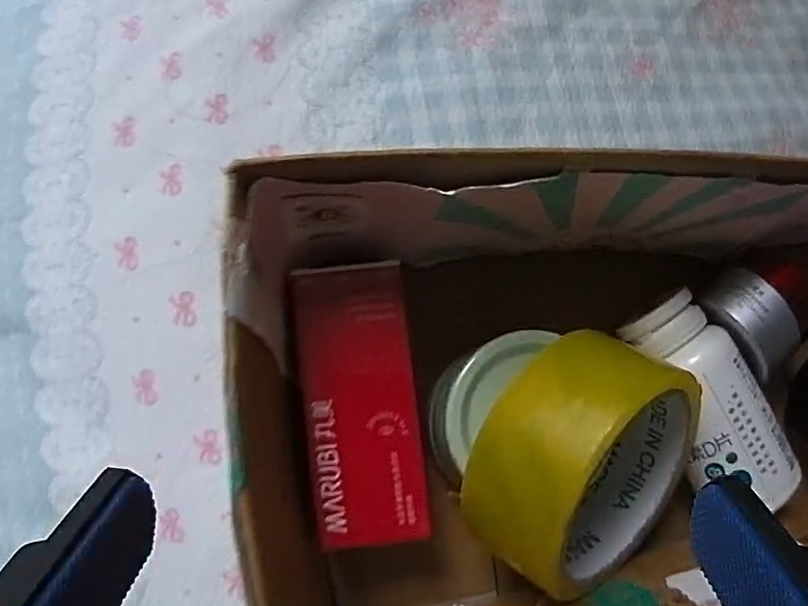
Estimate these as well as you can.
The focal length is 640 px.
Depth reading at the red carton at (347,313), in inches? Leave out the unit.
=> 9.1
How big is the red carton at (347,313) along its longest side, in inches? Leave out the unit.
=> 4.1
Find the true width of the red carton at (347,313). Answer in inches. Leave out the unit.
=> 1.6
